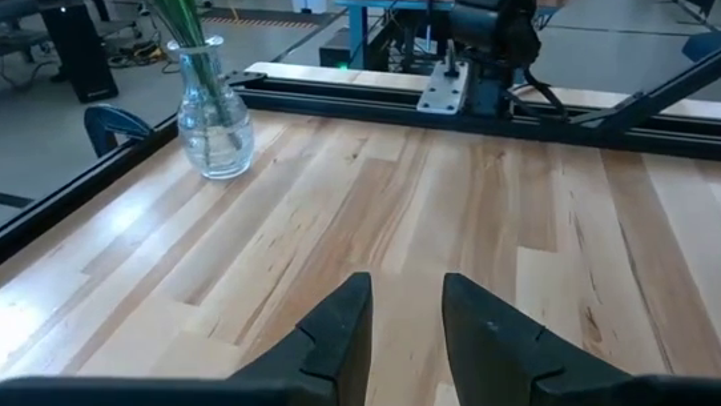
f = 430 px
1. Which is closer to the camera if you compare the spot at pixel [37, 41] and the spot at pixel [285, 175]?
spot at pixel [285, 175]
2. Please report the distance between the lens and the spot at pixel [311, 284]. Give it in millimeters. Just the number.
330
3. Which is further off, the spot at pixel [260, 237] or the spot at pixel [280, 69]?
spot at pixel [280, 69]
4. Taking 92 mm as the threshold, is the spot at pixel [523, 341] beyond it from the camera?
no
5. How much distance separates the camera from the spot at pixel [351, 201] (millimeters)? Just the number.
418
